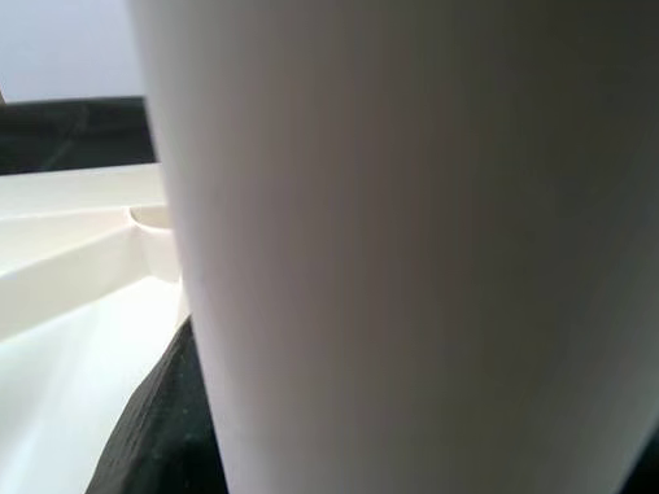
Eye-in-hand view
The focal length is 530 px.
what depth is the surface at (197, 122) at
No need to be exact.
5 cm

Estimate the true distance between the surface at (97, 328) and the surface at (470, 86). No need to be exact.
23 cm

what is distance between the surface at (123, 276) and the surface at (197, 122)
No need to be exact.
24 cm

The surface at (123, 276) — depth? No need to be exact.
26 cm

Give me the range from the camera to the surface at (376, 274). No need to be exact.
5 cm

